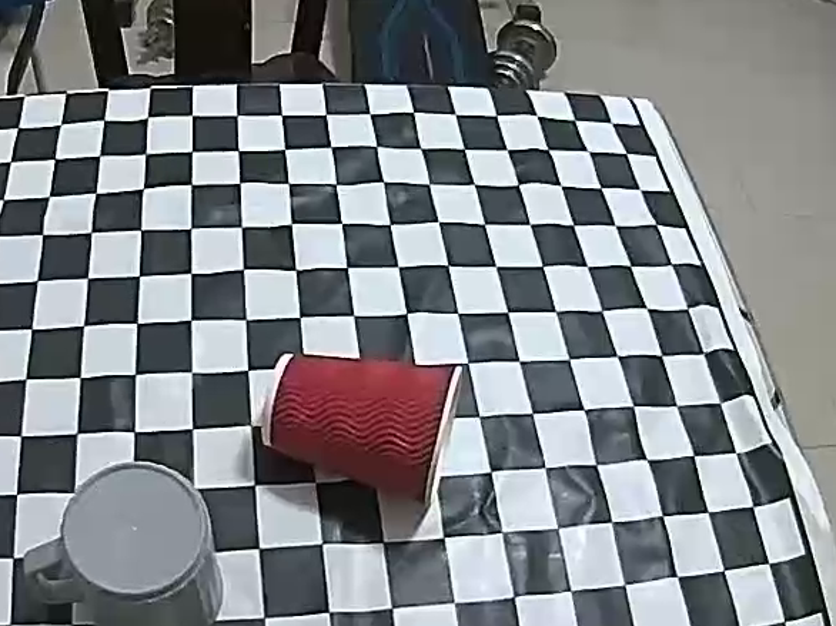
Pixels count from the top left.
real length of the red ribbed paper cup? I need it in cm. ~11 centimeters
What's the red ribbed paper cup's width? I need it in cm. ~7 centimeters
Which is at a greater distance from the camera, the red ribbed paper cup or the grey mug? The red ribbed paper cup
